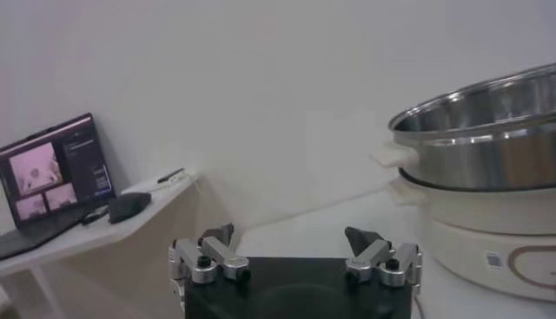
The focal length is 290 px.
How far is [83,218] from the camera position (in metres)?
0.658

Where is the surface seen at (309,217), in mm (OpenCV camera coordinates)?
(79, 147, 744)

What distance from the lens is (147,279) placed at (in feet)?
3.001

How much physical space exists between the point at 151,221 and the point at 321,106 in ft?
1.958

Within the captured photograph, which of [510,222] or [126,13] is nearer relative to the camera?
[510,222]

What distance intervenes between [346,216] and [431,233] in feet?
0.895

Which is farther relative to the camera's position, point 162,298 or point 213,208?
point 162,298

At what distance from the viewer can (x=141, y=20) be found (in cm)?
70.9

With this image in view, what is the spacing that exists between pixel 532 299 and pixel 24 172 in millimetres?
1164

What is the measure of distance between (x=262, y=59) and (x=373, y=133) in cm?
33.1

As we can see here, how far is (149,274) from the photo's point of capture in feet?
2.977

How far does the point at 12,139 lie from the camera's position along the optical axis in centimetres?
84.1

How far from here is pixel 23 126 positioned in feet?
2.714

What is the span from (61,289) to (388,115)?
1.201 m

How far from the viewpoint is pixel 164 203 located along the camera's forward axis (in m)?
0.600

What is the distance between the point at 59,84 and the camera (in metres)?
0.778

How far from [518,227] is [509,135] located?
4.18 inches

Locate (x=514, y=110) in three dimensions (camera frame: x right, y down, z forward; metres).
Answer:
(0.384, -0.082, 0.461)

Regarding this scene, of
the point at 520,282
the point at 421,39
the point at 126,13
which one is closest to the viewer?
the point at 520,282

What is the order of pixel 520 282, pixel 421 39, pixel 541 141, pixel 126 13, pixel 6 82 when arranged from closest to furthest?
pixel 541 141, pixel 520 282, pixel 421 39, pixel 126 13, pixel 6 82

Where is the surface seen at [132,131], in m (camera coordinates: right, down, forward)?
(-0.407, -0.081, 0.787)

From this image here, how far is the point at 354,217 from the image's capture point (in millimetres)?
662
